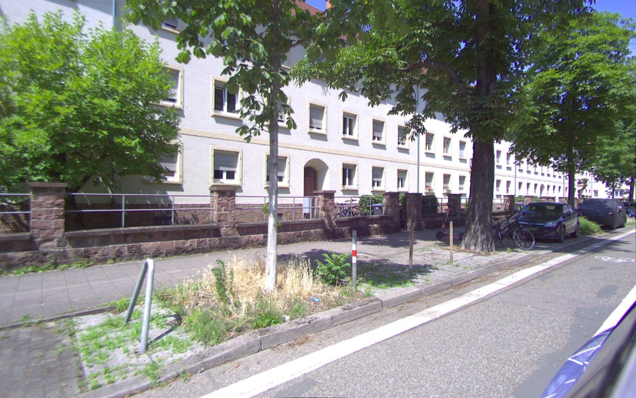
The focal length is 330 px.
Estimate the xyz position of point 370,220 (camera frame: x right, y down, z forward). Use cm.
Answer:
(209, 90, 1219)

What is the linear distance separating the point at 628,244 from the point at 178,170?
53.8ft

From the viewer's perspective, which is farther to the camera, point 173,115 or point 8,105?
point 173,115

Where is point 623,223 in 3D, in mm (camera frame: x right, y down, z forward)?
(17611, 1545, 18713)

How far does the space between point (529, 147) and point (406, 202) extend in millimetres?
8669

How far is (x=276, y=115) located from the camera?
4.81 metres

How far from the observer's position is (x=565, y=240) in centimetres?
1169

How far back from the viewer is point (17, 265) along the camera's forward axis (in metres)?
5.90

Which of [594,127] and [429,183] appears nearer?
[594,127]

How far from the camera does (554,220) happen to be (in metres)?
11.6

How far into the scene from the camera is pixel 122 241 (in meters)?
7.04

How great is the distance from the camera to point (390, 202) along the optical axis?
1314 centimetres

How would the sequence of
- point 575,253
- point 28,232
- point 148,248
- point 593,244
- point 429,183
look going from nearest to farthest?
point 28,232, point 148,248, point 575,253, point 593,244, point 429,183

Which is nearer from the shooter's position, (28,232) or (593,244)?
(28,232)

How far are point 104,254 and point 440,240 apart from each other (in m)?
8.90

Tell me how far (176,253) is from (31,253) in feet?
8.46

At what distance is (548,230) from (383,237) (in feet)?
19.2

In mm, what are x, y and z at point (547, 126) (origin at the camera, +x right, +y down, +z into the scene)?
(10718, -3026, 15087)

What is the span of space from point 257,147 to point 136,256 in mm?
9584

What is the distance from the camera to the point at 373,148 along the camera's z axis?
21.4 meters

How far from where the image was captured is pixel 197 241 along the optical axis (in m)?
8.02

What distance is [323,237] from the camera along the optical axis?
1063 centimetres

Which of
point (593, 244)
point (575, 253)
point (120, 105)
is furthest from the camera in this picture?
point (593, 244)
